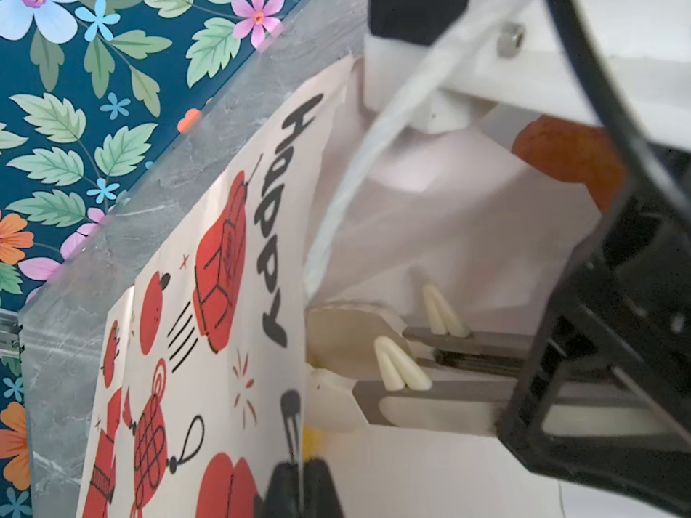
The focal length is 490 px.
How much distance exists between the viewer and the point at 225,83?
52.0 cm

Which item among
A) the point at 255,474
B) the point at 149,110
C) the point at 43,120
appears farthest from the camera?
the point at 149,110

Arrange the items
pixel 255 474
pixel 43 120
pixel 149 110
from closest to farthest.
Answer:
pixel 255 474
pixel 43 120
pixel 149 110

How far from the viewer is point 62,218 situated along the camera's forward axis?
533 mm

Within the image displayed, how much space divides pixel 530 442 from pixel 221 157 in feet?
1.248

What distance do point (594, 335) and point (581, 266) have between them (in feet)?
0.041

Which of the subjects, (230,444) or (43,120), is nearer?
(230,444)

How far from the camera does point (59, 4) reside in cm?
39.5

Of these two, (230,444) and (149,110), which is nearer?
(230,444)

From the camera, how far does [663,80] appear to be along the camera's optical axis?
0.092 meters

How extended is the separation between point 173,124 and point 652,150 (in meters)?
0.517

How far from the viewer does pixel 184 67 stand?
48.6 centimetres

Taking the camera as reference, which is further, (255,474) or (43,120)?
(43,120)

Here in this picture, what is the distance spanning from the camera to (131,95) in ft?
1.571

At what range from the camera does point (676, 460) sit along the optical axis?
0.125 m

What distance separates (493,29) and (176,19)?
1.445ft

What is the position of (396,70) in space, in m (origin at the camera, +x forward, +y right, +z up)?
(0.122, 0.012, 0.045)

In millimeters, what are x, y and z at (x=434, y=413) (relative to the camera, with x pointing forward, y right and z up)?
(183, 30, -51)

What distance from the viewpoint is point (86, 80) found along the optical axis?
1.466ft

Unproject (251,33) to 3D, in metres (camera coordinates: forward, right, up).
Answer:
(0.499, -0.103, 0.227)

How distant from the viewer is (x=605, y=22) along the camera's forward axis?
0.318ft

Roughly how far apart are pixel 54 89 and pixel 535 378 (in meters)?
0.485

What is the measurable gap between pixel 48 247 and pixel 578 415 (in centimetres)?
58.4
